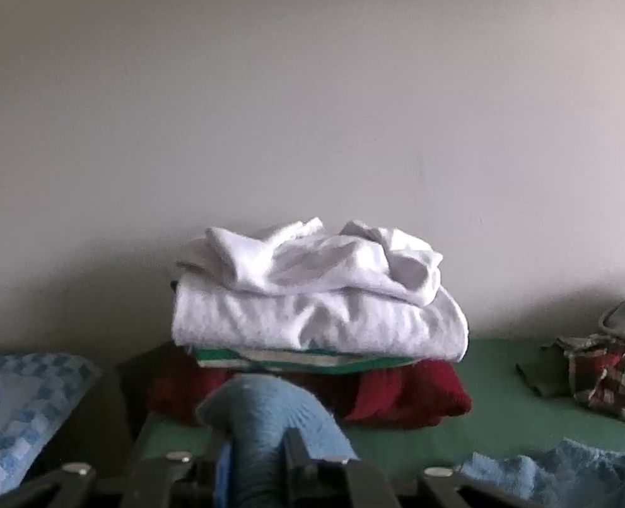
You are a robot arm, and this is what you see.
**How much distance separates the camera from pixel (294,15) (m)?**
Depth: 0.455 meters.

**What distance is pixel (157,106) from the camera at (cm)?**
Maybe 48.2 centimeters.

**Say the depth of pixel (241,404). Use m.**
I'd estimate 0.142 meters.

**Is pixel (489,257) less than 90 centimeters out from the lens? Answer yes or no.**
Yes.

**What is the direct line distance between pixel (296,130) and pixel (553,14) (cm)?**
34.5 centimeters or so.

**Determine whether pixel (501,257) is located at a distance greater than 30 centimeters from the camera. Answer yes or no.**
Yes.

